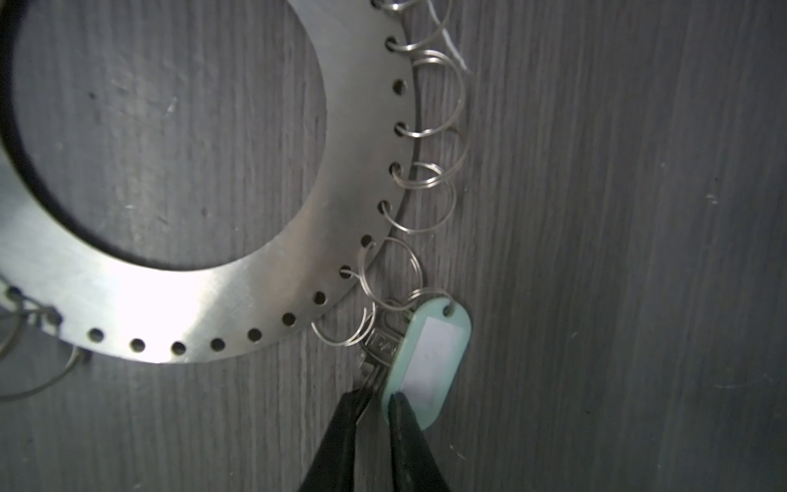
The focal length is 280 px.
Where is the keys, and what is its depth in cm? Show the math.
Position in the image: (430, 354)
Endpoints: (364, 356), (459, 365)
Size in the image = √((459 - 364)² + (365 - 356)²) = 95 px
Physical size ≈ 3.5 cm
Distance from the camera = focal length · physical size / size in the image = 280 · 3.5 / 95 = 10.3 cm
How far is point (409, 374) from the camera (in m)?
0.098
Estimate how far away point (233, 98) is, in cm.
8.1
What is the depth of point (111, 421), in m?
0.088
